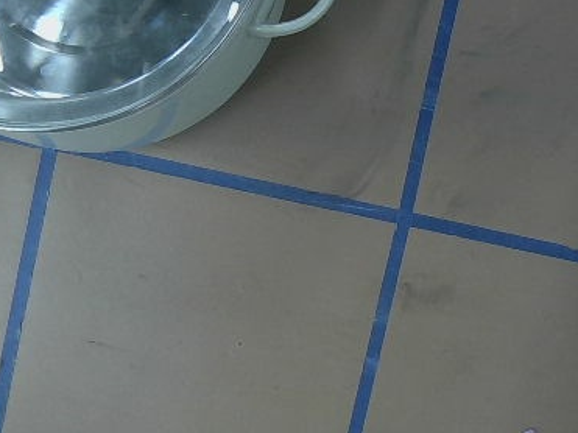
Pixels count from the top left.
Of the pair the spot at x=209, y=251 and the spot at x=5, y=92, the one farther out is the spot at x=209, y=251.
Of the spot at x=218, y=223 and the spot at x=204, y=36, the lower depth value goes to the spot at x=204, y=36.
Between the spot at x=178, y=95 and the spot at x=239, y=253, the one that comes first in depth is the spot at x=178, y=95.
